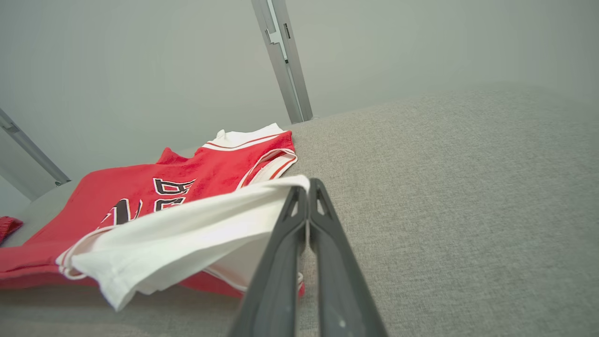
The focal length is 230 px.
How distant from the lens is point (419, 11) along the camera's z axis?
53.8 centimetres

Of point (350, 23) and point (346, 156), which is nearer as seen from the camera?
point (346, 156)

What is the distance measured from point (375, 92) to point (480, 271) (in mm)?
598

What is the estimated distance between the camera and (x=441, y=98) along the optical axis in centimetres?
35.9

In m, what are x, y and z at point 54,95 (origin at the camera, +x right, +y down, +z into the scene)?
(-0.787, -0.231, 0.701)

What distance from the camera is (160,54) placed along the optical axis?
623 mm

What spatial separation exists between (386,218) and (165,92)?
736 mm

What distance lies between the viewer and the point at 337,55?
0.612 meters

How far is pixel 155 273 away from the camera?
0.109 m

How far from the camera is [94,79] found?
66.9cm

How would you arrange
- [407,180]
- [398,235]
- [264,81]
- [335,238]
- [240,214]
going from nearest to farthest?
[335,238] → [240,214] → [398,235] → [407,180] → [264,81]

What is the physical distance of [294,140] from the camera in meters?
0.355

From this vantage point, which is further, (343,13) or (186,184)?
(343,13)

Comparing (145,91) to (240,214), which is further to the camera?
(145,91)

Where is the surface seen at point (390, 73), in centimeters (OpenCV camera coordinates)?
(25.0, -25.9, 62.9)

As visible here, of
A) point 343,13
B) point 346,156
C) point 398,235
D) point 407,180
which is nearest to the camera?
point 398,235

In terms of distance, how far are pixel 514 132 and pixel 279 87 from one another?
1.817 ft

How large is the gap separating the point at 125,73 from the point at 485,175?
85.9cm

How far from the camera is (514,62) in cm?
58.1

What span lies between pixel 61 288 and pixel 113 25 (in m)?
0.655

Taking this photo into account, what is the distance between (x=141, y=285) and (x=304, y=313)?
10.2 cm

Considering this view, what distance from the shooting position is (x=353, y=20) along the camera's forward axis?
560 mm

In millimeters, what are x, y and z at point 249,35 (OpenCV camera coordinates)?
(-128, -342, 590)
